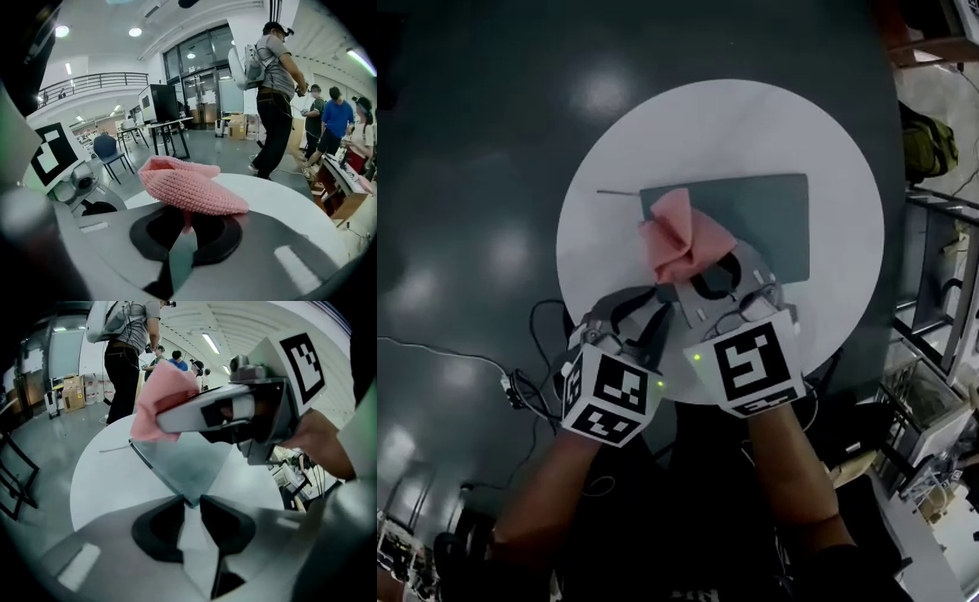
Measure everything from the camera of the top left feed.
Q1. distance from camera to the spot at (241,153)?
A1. 165.3 centimeters

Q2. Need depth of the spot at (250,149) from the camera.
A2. 177.0 centimeters

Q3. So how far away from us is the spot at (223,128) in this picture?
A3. 274.2 centimeters

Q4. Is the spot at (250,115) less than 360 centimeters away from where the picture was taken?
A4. yes

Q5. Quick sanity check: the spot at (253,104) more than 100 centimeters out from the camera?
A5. yes

